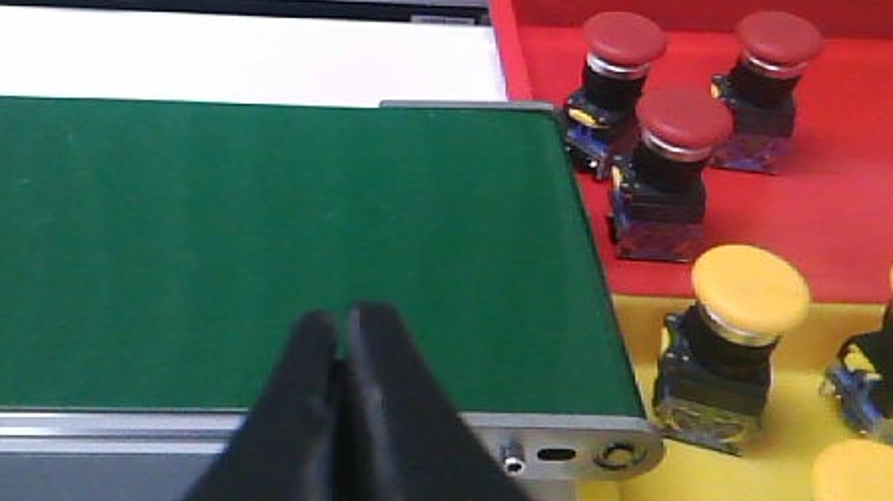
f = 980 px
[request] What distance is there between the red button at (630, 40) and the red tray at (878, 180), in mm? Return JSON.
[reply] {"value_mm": 157}
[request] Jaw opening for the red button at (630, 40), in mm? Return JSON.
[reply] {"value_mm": 35}
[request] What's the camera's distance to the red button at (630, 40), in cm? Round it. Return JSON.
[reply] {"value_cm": 45}
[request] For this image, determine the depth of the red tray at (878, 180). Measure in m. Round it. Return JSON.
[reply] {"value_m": 0.49}
